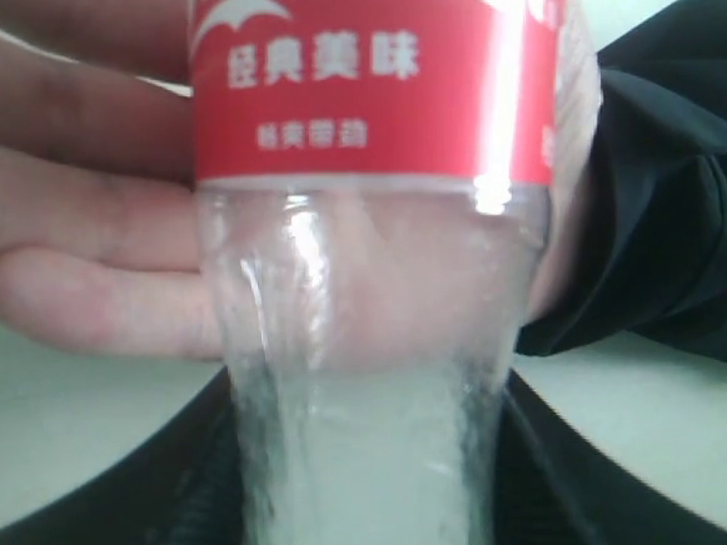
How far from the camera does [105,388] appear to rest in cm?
17.8

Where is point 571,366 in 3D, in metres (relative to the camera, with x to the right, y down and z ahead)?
(0.088, 0.040, 0.263)

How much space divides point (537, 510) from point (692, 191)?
14.4 centimetres

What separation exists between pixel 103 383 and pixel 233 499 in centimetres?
11.5

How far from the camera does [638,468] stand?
27.6 cm

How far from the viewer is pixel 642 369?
0.283 metres

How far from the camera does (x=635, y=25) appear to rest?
0.305m

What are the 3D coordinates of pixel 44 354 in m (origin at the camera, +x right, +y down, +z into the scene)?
(-0.087, 0.022, 0.171)

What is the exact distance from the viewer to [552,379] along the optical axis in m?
0.258

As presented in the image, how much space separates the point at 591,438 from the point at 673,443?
0.172ft

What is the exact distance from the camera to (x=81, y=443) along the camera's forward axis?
17.4 centimetres

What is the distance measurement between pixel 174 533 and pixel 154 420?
13.1 cm

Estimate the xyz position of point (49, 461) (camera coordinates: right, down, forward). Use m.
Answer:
(-0.084, 0.050, 0.170)

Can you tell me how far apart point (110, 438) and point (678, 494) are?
246 mm

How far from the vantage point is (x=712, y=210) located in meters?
0.181

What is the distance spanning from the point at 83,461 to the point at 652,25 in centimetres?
28.0

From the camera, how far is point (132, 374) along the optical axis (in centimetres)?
18.1

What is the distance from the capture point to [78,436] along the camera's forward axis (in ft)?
0.569
